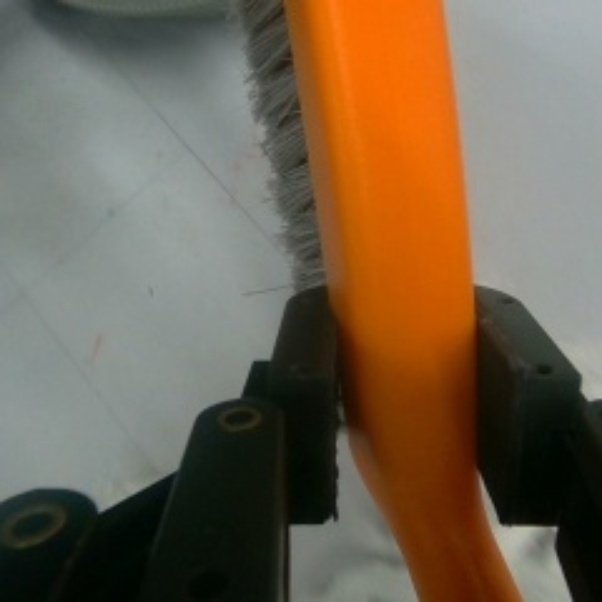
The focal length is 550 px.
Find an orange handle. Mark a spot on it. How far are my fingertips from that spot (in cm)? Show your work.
Where the fingertips would meet: pixel (393, 332), depth ≈ 11.2 cm
Orange handle: pixel (367, 43), depth ≈ 7.8 cm
Forward = object depth - fingertip depth = 7.8 - 11.2 = -3.4 cm
Right of the fingertips ≈ -0.6 cm
Down from the fingertips ≈ -4.4 cm
Straight-line distance = sqrt(forward^2 + right^2 + down^2) = sqrt((-3.4)^2 + (-0.6)^2 + (-4.4)^2) = 5.6 cm
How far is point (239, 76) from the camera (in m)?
0.231
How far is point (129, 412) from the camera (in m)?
0.213
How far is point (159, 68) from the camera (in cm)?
23.5
